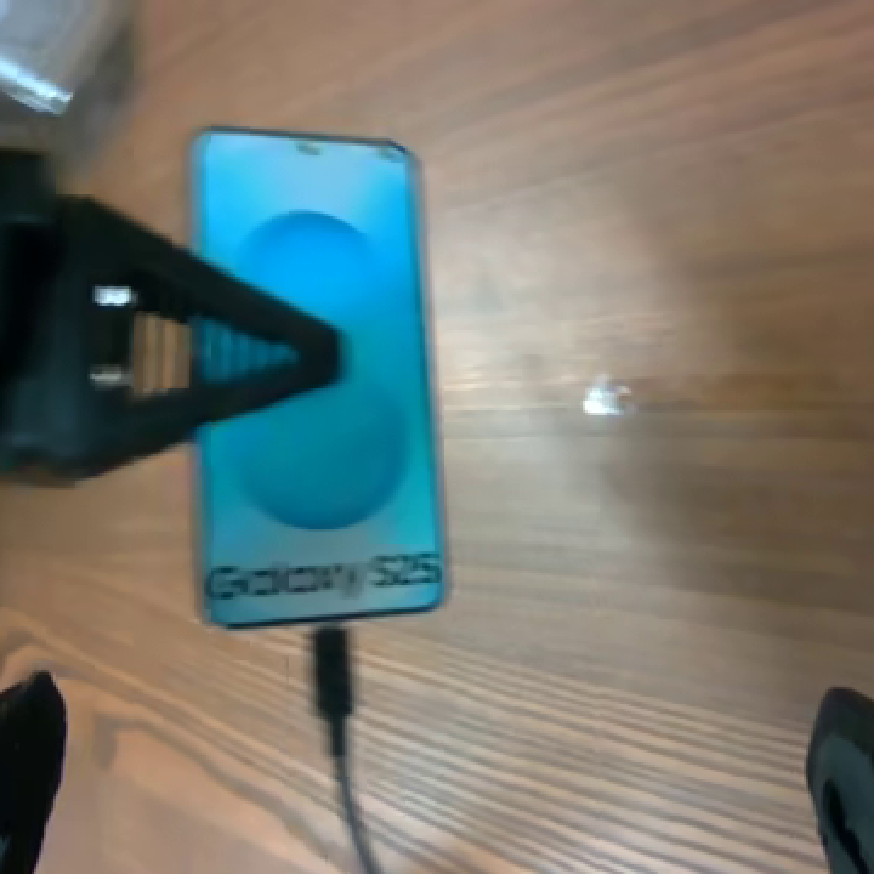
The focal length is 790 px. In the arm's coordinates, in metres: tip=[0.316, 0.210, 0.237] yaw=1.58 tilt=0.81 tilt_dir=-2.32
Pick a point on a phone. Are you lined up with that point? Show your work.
Phone: at (316, 416)
Going straight down, the gripper lands at: (844, 578)
Gap right in the image ≈ -0.106 m
Gap up in the image ≈ 0.052 m
Image right, in the arm's axes = (cos(yaw), sin(yaw)) = (cos(1.58), sin(1.58)) = (-0.009, 1.000)
Image up, in the arm's axes = (-sin(yaw), cos(yaw)) = (-1.000, -0.009)
Move = gap right * image right + gap up * image up = -0.106 * (-0.009, 1.000) + 0.052 * (-1.000, -0.009) = (-0.051, -0.106) m
Target = tip + move = (0.316, 0.210) + (-0.051, -0.106) = (0.265, 0.104) m
Length of the move = sqrt((-0.051)^2 + (-0.106)^2) = 0.118 m
Lined up (within 0.02 m)? 0.118 >= 0.02, so no
